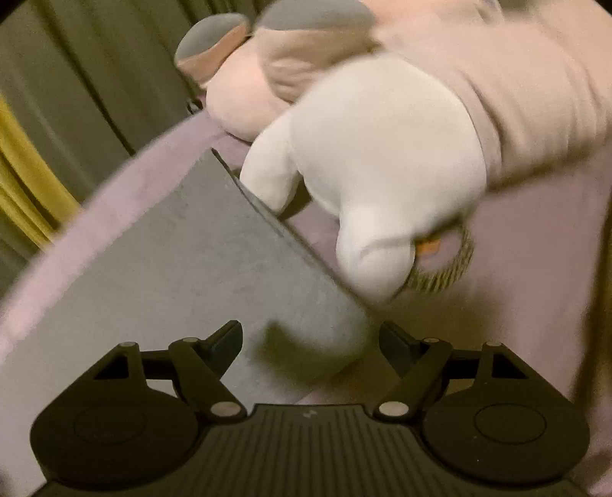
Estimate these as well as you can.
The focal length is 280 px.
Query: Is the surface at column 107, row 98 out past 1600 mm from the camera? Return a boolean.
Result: false
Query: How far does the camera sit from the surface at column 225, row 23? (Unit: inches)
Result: Roughly 10.5 in.
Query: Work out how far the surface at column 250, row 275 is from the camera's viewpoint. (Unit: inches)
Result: 8.5 in or so.
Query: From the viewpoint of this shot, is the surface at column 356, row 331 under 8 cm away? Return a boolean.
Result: false
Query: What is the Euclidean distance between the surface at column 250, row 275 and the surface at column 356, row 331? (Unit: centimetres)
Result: My estimate is 9.1 cm.
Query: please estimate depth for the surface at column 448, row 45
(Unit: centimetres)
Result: 13.9 cm, roughly.
